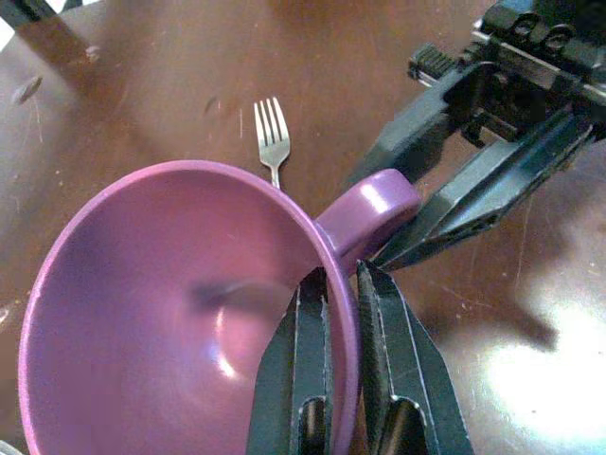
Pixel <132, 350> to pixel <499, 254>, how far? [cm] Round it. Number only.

18

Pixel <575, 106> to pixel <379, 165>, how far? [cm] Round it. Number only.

6

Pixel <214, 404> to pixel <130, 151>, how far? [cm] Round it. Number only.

29

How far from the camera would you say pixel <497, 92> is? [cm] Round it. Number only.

14

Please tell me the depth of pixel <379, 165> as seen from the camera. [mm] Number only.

132

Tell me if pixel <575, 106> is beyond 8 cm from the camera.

yes

